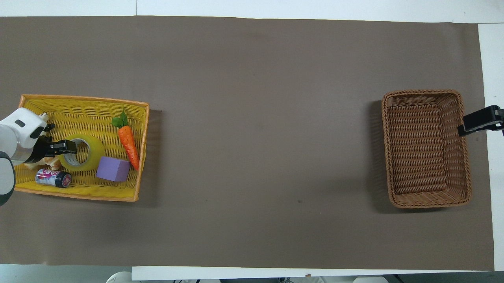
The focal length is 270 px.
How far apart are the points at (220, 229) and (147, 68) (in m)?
0.564
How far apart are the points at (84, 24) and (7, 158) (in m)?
0.559
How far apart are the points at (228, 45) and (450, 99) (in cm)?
70.3
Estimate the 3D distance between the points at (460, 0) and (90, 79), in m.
1.249
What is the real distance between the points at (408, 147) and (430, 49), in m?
0.338
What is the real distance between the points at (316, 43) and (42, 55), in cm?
89.5
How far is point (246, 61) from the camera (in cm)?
87.7
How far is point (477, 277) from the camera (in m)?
1.561
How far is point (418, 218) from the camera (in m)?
0.837
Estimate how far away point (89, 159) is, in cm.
79.5
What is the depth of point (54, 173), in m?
0.799
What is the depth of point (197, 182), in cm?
84.4
